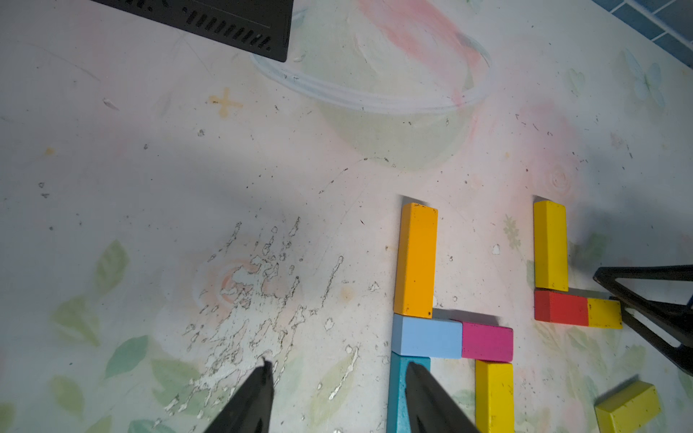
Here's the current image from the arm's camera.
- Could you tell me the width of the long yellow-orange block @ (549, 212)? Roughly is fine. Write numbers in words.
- three centimetres
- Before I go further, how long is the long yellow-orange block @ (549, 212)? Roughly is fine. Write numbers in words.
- nine centimetres
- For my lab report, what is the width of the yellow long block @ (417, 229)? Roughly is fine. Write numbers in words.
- three centimetres
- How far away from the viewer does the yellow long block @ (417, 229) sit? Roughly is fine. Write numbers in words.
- twenty-one centimetres
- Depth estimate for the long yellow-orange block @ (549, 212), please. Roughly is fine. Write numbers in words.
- twenty-six centimetres
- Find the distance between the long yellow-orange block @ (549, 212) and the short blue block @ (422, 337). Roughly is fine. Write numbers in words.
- twenty centimetres
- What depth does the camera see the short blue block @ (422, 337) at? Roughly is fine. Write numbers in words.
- twenty centimetres
